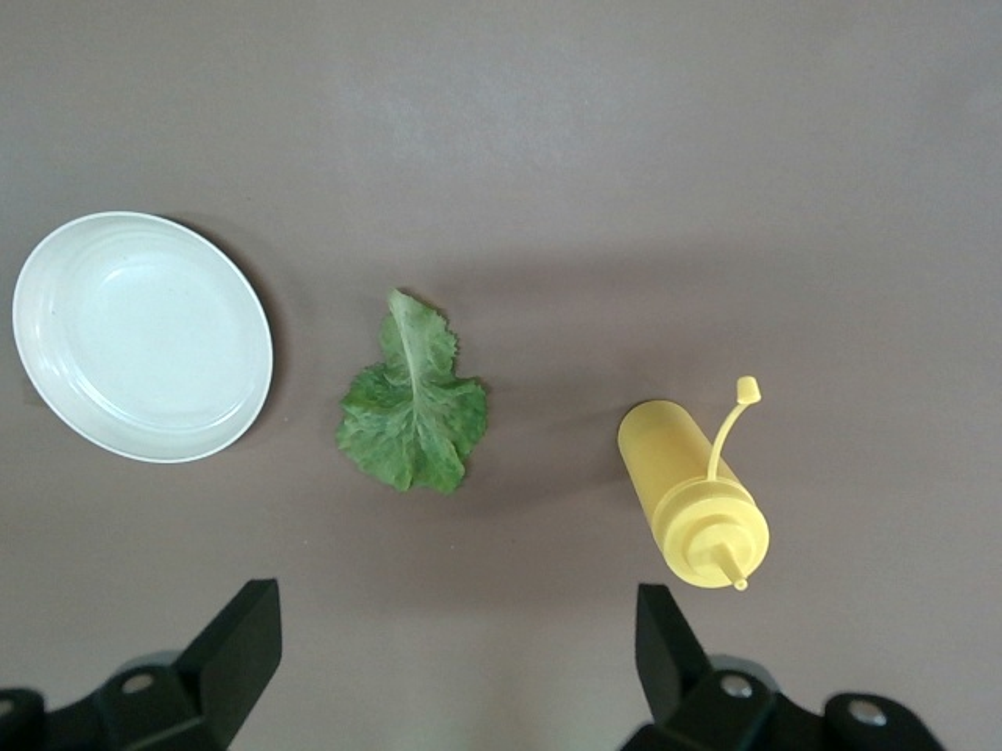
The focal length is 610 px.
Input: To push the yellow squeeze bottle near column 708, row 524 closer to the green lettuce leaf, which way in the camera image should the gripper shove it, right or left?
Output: Left.
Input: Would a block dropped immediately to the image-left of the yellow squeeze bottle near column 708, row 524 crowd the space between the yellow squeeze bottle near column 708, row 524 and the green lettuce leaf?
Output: Yes.
